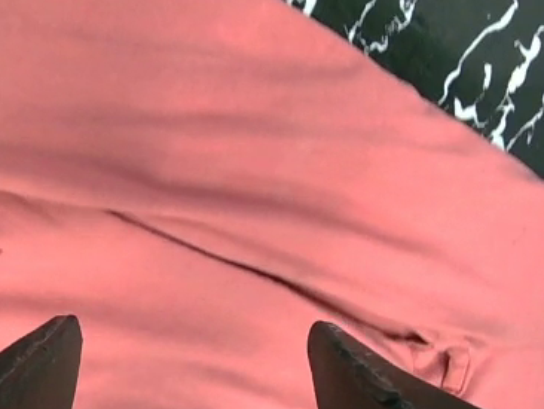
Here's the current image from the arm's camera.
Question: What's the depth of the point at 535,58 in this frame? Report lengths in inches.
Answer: 12.8 in.

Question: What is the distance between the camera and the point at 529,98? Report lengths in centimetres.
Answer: 32.9 cm.

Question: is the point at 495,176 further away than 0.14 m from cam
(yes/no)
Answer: Yes.

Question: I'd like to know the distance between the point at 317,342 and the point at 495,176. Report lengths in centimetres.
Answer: 20.8 cm.

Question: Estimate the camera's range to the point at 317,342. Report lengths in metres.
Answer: 0.146 m.

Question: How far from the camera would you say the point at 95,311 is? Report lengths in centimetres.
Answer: 24.9 cm.

